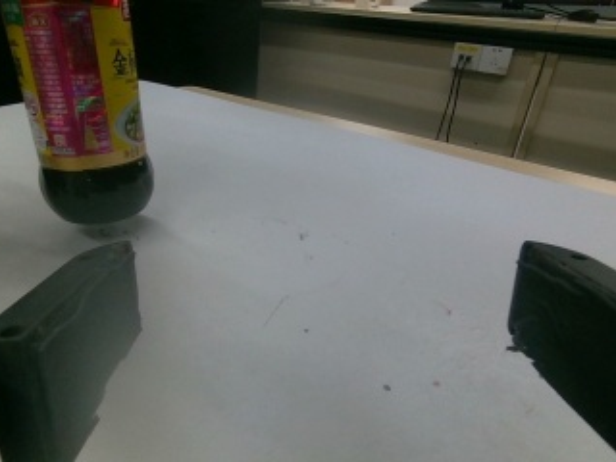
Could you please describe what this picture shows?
A dark bottle with a yellow and pink label stands on a white tabletop between two dark gripper fingers, with a wall outlet and cables in the background.

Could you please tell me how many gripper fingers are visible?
There are two gripper fingers visible.

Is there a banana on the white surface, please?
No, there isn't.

Is the spot at (405,274) or the bottle at (81,95) the nearer one?
bottle at (81,95)

